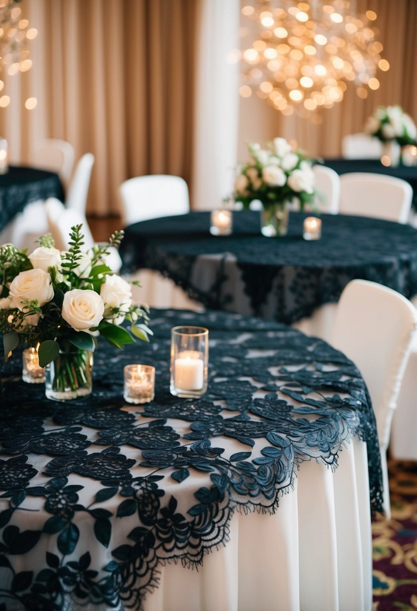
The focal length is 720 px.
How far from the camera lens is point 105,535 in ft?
3.98

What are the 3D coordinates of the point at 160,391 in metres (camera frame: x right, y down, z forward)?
(-0.11, 0.21, 1.73)

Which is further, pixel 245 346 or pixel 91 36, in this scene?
pixel 91 36

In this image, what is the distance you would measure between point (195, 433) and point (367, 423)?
478mm

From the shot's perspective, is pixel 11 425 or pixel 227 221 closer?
pixel 11 425

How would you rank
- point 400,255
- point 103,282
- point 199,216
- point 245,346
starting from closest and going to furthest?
1. point 103,282
2. point 245,346
3. point 400,255
4. point 199,216

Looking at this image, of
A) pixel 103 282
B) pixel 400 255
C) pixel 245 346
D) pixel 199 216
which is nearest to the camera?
pixel 103 282

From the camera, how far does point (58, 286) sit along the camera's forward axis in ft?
5.01

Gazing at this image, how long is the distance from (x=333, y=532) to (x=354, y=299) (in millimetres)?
935

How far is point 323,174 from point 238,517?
12.3 ft

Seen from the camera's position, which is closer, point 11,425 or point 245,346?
point 11,425

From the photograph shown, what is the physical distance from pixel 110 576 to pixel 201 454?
28 cm

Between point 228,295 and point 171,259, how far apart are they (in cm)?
31

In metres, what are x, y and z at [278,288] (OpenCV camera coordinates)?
(0.29, -0.07, 2.97)

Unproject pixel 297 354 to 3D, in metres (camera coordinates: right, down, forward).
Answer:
(0.25, 0.14, 1.98)

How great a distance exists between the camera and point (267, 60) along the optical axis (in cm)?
629

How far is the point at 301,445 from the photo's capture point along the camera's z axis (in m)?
1.46

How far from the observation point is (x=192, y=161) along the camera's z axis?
8867 mm

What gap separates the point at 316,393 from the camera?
67.3 inches

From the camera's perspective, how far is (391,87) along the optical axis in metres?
10.2

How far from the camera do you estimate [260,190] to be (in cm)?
338

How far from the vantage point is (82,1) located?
8.26 meters

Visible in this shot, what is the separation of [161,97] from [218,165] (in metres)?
1.38
